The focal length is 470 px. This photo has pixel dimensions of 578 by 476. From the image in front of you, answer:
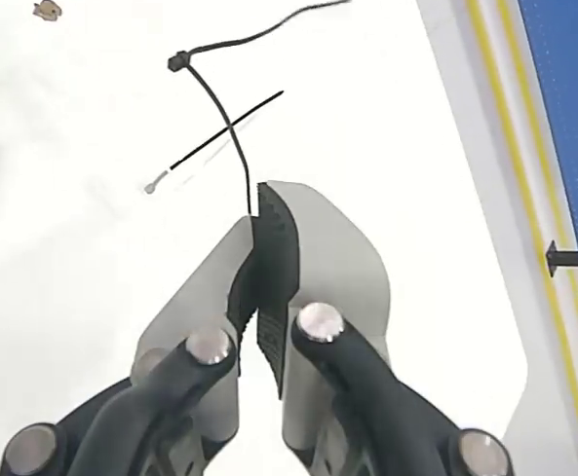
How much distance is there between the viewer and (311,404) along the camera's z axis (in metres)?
0.085

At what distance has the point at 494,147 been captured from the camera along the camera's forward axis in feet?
6.707

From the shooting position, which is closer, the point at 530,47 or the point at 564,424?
the point at 530,47

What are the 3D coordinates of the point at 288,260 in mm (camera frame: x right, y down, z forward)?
(-1, 4, 101)

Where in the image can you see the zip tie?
(176, 63)

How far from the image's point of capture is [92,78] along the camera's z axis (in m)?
0.248

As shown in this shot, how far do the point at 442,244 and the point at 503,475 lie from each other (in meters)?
0.446

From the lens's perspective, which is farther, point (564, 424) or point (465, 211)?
point (564, 424)

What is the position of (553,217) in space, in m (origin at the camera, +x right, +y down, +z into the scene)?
(1.234, -0.097, 2.265)

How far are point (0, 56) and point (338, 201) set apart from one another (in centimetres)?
25.5

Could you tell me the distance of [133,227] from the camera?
0.269 metres

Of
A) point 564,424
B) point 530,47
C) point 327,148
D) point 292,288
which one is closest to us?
point 292,288

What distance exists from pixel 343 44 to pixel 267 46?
8.9 cm

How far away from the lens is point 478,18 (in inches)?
76.47

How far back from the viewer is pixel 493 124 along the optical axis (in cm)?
203.3

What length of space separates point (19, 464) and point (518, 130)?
234.5 centimetres

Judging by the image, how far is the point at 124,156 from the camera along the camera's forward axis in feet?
0.864

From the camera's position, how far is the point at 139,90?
0.880 ft
